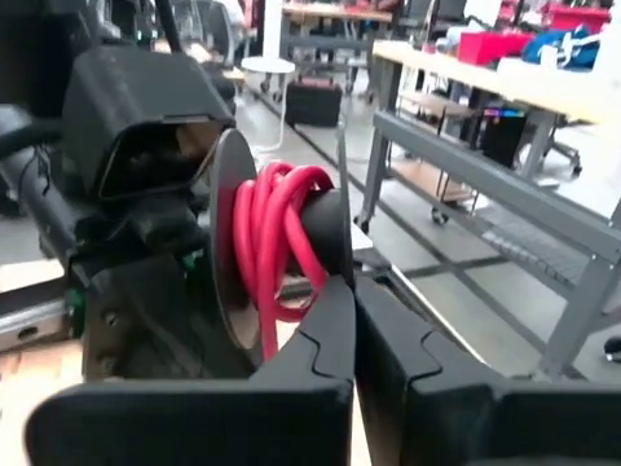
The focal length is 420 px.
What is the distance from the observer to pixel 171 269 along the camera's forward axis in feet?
0.505

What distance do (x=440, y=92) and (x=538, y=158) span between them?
161.4cm

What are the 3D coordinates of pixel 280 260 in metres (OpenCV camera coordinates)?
(-0.009, 0.008, 0.121)

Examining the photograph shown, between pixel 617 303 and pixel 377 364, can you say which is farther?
pixel 617 303

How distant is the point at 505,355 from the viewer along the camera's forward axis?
1653mm

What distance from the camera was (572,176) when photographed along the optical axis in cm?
348.6

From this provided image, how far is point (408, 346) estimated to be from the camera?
6.9 cm

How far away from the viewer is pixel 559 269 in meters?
1.320

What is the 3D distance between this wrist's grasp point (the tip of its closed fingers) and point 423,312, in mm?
520

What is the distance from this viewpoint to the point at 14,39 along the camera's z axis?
157mm

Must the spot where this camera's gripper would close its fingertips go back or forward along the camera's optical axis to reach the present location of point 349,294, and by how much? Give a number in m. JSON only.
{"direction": "back", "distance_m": 0.018}

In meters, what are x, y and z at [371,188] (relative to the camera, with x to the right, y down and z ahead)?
(0.318, -0.232, 2.170)

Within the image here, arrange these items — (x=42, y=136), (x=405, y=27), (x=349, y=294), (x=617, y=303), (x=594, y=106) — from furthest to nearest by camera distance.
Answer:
(x=405, y=27) → (x=617, y=303) → (x=594, y=106) → (x=42, y=136) → (x=349, y=294)

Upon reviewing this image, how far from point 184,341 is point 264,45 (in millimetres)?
3363

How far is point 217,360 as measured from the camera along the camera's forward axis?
0.153 m

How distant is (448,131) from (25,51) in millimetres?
1887

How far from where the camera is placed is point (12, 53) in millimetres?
159

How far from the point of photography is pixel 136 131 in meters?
0.136

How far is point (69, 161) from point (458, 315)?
188.6 centimetres

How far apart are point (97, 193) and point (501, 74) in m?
1.415

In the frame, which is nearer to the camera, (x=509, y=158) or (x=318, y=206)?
(x=318, y=206)

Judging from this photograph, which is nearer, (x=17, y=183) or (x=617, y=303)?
(x=17, y=183)

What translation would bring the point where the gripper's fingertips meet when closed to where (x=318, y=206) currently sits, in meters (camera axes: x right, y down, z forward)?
(-0.008, -0.025, 0.014)

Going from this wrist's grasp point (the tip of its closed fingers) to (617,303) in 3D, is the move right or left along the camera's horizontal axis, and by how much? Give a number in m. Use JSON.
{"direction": "right", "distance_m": 0.911}

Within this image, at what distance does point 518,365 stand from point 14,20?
5.962ft

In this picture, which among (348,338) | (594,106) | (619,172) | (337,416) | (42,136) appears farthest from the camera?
(619,172)

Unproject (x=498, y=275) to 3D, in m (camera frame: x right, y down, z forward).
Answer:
(0.975, 0.218, 2.164)
